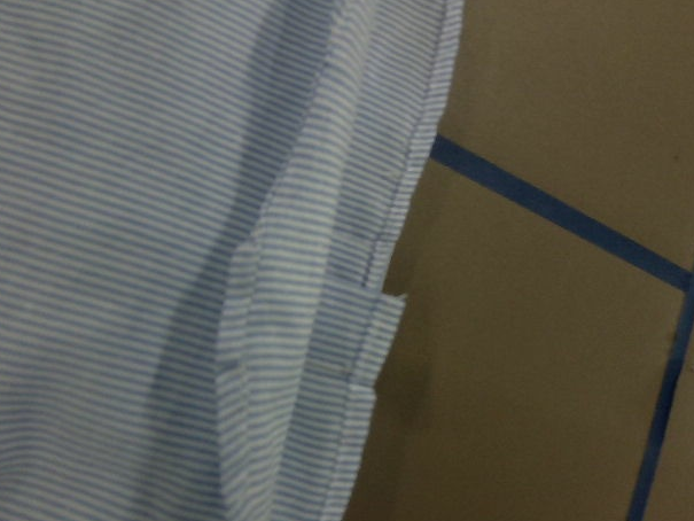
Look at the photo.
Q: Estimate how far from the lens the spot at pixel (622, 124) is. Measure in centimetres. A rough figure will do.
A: Close to 23 cm.
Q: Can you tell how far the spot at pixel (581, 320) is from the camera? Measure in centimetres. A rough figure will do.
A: Depth: 22 cm.
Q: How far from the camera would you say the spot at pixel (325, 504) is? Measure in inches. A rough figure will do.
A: About 6 in.
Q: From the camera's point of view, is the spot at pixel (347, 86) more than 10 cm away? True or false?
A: True.
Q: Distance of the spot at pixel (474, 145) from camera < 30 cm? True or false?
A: True.
